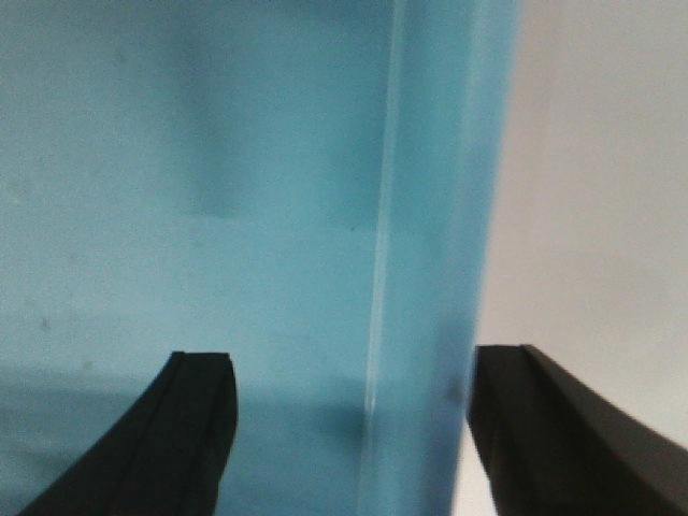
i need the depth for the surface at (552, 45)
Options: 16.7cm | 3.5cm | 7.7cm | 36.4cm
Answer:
16.7cm
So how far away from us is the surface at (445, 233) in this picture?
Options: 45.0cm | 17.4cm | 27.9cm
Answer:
17.4cm
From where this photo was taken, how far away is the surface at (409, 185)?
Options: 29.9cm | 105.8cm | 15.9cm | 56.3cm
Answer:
15.9cm
